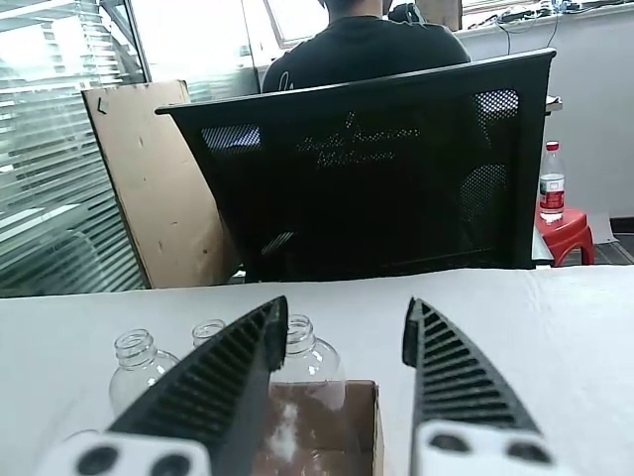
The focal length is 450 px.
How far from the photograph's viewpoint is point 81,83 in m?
1.00

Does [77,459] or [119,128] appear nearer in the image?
[77,459]

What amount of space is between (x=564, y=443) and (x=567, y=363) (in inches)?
3.14

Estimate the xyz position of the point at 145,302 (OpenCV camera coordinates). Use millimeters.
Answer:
(-203, 72, 500)

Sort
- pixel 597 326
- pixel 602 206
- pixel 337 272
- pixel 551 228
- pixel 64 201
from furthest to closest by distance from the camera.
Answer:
pixel 602 206 > pixel 551 228 > pixel 64 201 > pixel 337 272 > pixel 597 326

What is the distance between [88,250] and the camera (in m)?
1.00

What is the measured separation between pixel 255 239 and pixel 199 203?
2.350ft

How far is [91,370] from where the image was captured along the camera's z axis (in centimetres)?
40.5

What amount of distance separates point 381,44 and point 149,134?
0.64 metres

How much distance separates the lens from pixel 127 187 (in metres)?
1.03

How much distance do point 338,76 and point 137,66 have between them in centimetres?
68.9

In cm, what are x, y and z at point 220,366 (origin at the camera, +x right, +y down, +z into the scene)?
(-2.4, 2.8, 9.9)

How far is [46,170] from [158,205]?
0.917 feet

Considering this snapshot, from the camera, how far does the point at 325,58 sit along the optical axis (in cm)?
75.6

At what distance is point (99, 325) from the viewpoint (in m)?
0.47

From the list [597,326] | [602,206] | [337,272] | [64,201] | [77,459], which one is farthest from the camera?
[602,206]

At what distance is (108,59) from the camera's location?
1074 millimetres

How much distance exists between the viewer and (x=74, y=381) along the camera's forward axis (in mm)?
395

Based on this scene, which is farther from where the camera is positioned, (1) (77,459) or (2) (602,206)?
(2) (602,206)

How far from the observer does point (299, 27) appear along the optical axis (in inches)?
70.72

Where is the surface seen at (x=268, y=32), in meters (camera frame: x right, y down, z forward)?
(-0.236, -0.835, 1.816)

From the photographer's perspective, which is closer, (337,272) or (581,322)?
(581,322)

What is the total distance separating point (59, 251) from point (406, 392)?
2.803 ft
